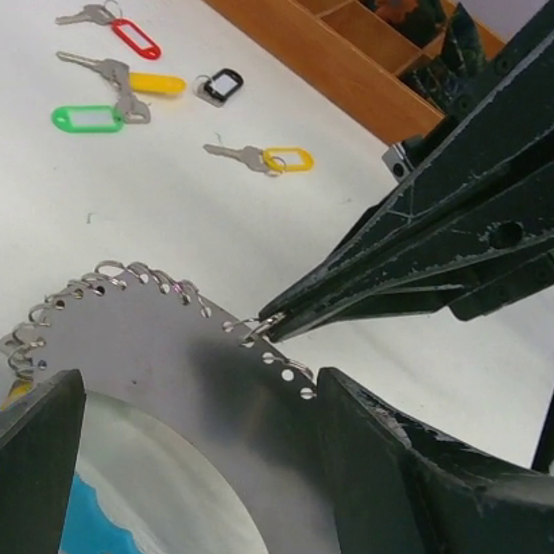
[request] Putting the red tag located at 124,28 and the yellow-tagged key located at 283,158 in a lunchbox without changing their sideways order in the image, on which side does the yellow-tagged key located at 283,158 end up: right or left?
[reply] right
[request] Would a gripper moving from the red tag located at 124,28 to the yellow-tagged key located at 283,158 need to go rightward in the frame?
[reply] yes
